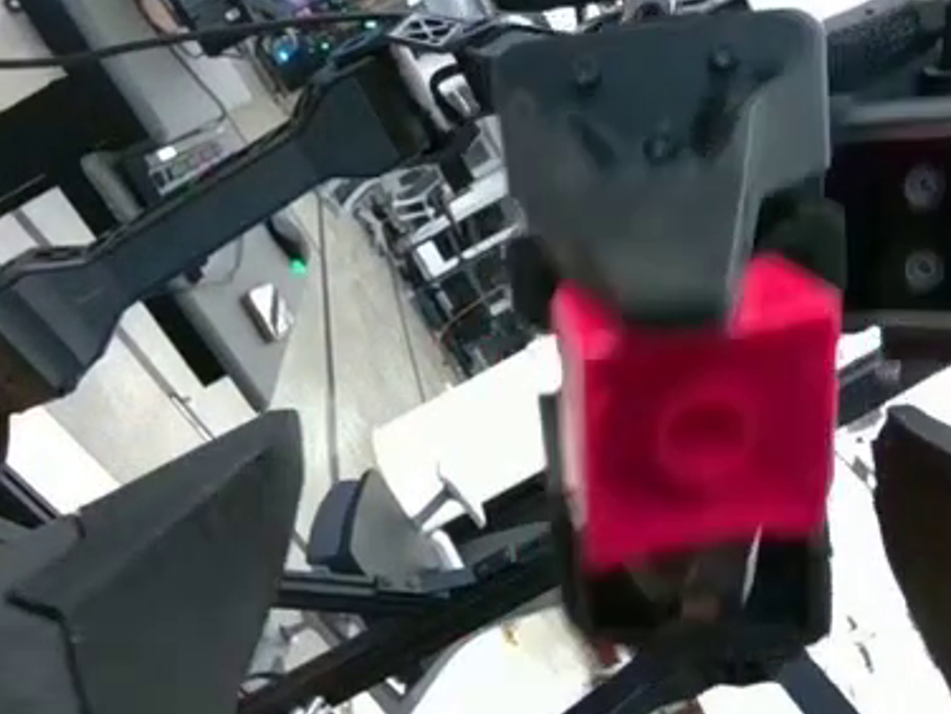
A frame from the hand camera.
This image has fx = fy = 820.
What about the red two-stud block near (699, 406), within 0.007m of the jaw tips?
no

